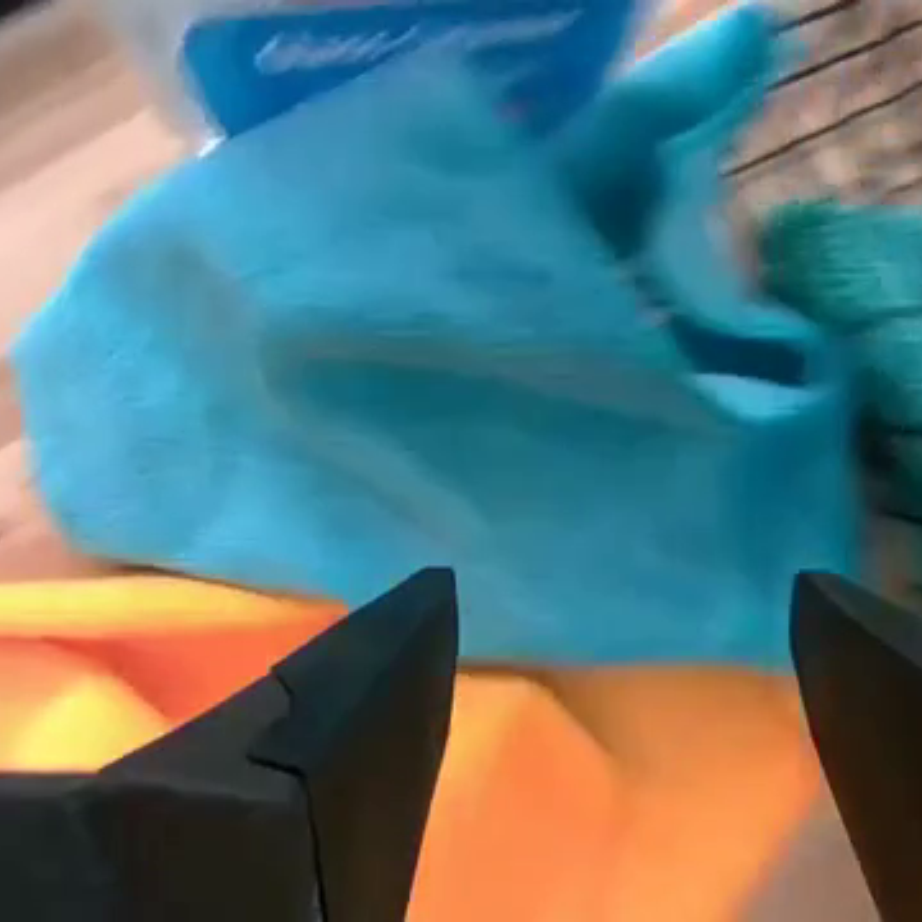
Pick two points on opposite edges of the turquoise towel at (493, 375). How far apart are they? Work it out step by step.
Actual size: about 20.5 cm
Edges: (31, 438), (818, 332)
Size in the image = sqrt((818 - 31)^2 + (438 - 332)^2) = 794 px
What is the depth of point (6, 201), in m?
0.223
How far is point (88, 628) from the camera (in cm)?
20.1
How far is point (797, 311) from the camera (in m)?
0.238
